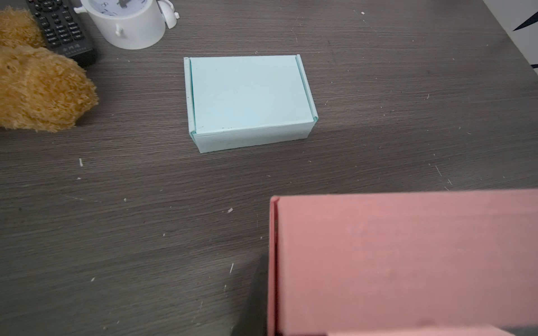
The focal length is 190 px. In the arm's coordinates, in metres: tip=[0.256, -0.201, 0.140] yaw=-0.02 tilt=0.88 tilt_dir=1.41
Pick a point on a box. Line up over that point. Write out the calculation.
Box: at (251, 105)
Going straight down, the gripper lands at: (274, 269)
Error right in the image ≈ -0.013 m
Error up in the image ≈ 0.157 m
Image right, in the arm's axes = (cos(yaw), sin(yaw)) = (cos(-0.02), sin(-0.02)) = (1.000, -0.020)
Image up, in the arm's axes = (-sin(yaw), cos(yaw)) = (0.020, 1.000)
Move = error right · image right + error up · image up = -0.013 · (1.000, -0.020) + 0.157 · (0.020, 1.000) = (-0.010, 0.157) m
Goal = tip + move = (0.256, -0.201) + (-0.010, 0.157) = (0.246, -0.044) m
Length of the move = √((-0.010)² + 0.157²) = 0.157 m
Lined up before the move (within 0.02 m)? 0.157 ≥ 0.02, so no
